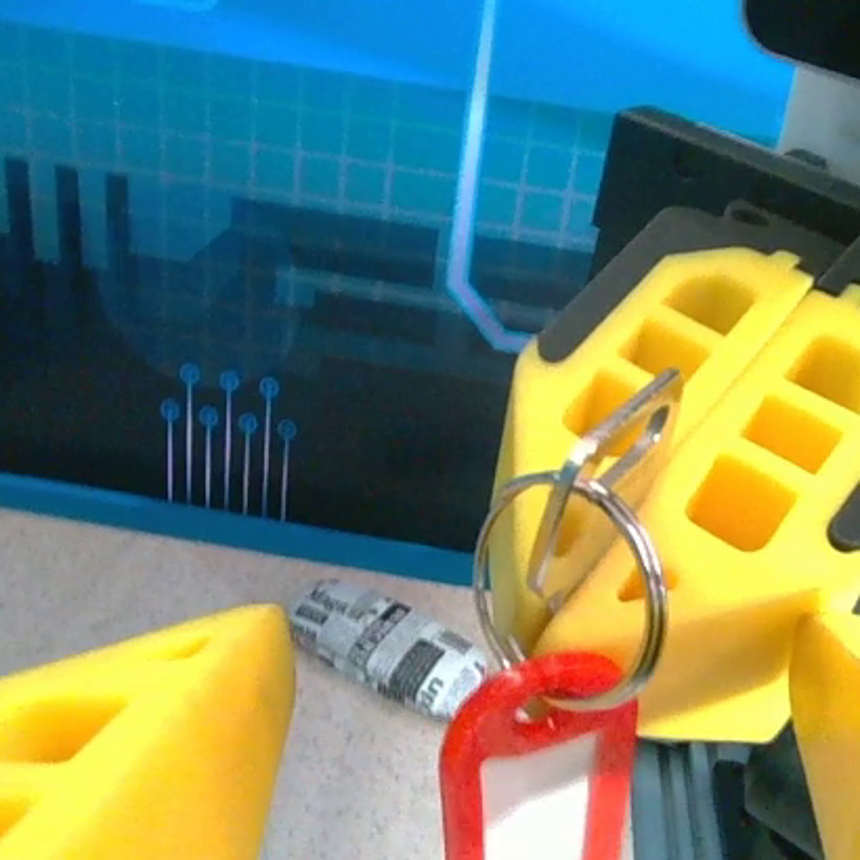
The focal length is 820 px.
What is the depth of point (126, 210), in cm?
68.0
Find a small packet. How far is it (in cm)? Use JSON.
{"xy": [353, 628], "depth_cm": 58.8}
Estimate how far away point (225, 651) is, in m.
0.078
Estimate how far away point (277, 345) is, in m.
0.712
